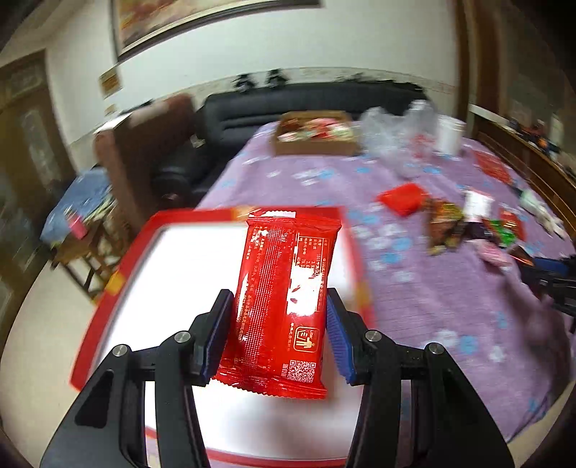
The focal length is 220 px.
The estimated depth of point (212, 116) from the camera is 1420 millimetres.
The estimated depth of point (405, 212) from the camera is 282 millimetres.
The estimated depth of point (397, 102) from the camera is 1236 millimetres.
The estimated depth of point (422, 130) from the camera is 410 millimetres.
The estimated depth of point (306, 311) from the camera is 105 millimetres.
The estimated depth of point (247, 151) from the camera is 516 millimetres.
